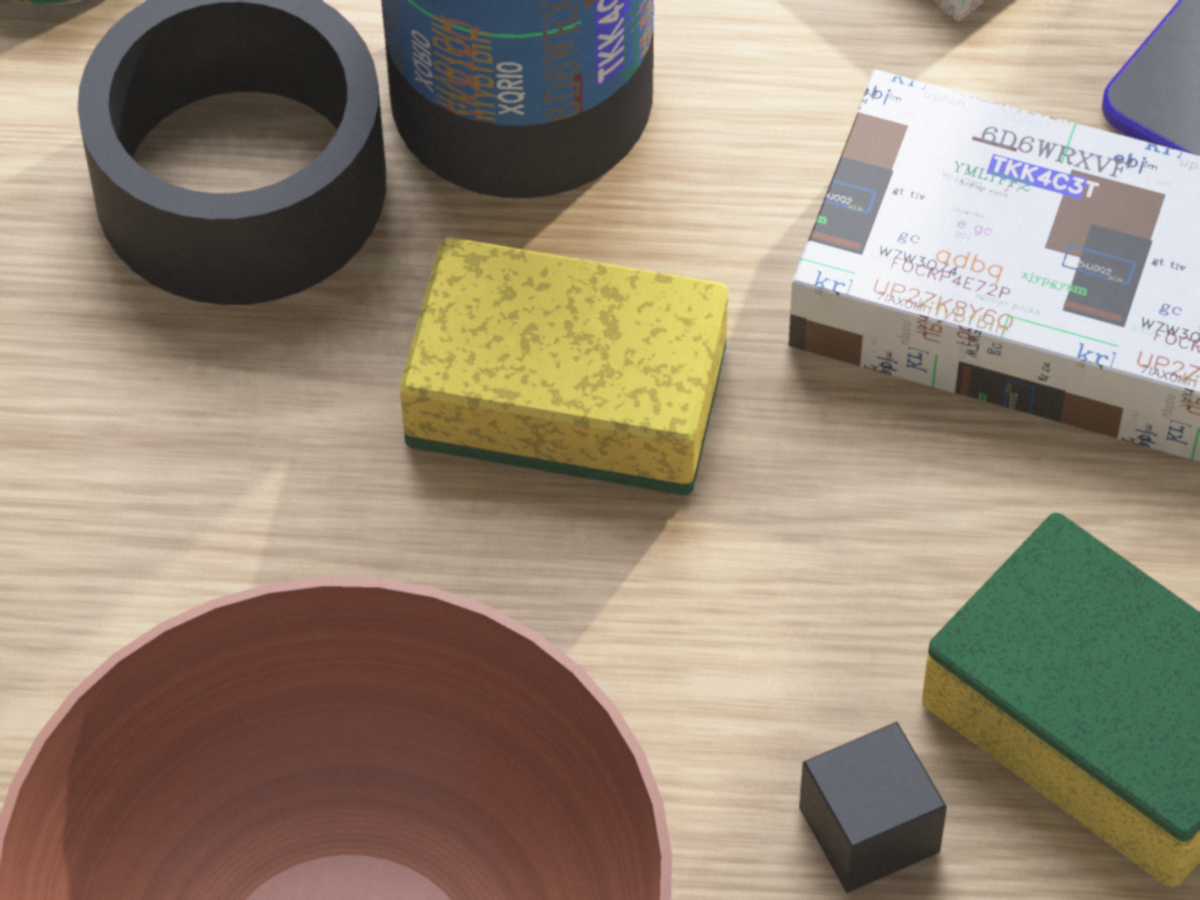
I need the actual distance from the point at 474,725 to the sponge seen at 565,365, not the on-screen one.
12.7 centimetres
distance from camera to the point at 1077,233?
123.0 centimetres
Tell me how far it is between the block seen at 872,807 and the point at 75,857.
22.8 centimetres
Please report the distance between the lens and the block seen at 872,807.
113.2 centimetres
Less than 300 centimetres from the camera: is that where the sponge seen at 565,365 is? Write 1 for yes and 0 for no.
1
